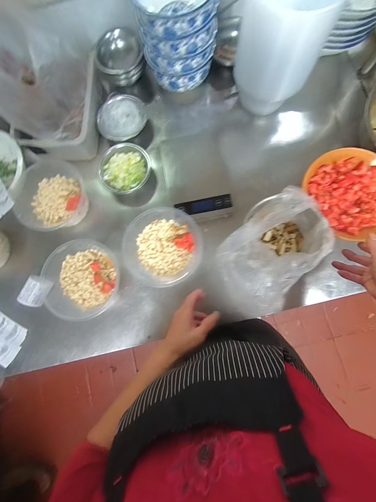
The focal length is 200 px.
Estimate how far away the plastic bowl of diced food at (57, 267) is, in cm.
45.9
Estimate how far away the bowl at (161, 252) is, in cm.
46.3
